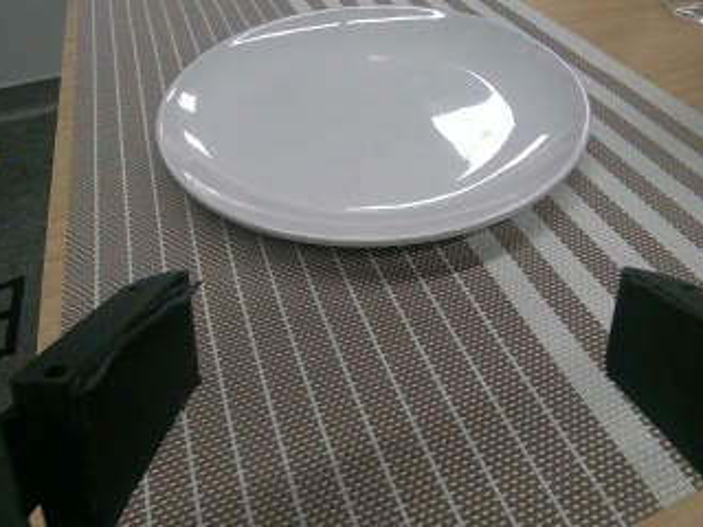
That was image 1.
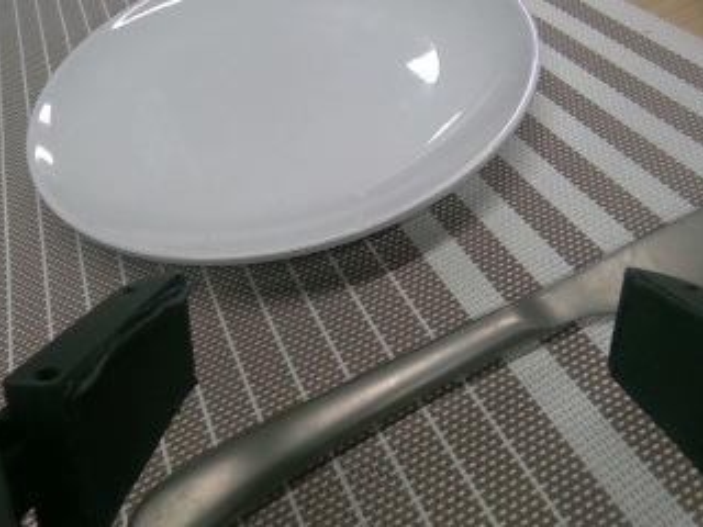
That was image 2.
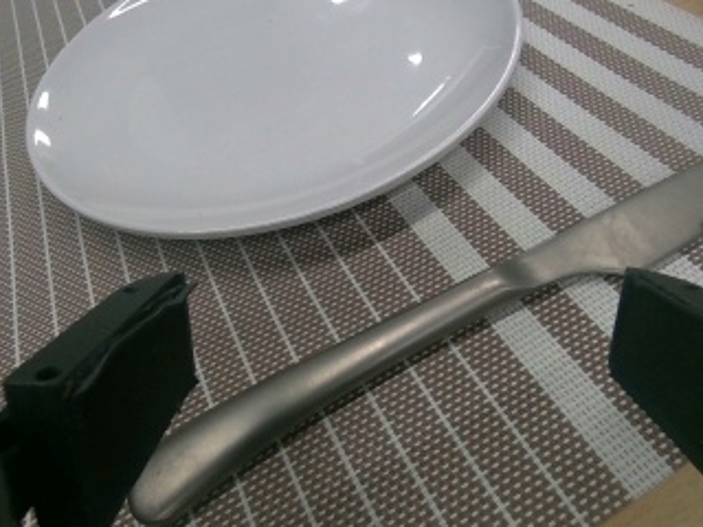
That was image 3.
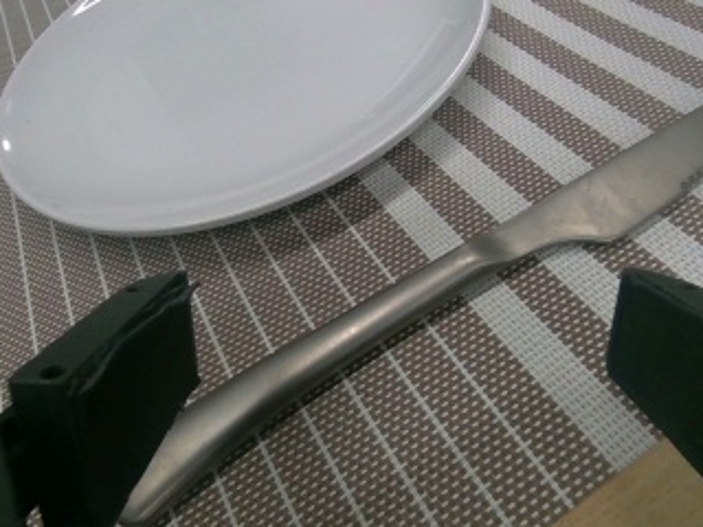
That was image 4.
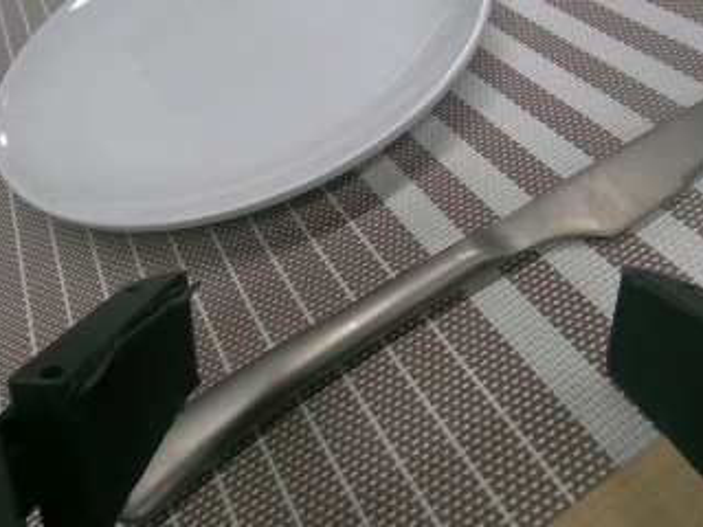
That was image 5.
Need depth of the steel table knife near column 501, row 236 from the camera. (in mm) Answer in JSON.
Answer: {"answer_mm": 130}
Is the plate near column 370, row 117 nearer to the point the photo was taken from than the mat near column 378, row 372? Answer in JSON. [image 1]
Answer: {"answer": false}
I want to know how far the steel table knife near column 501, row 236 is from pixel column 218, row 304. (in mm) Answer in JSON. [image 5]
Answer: {"answer_mm": 83}
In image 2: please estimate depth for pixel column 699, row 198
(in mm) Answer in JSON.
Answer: {"answer_mm": 146}
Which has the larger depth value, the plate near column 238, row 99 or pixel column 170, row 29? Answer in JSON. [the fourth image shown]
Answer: {"answer": "pixel column 170, row 29"}
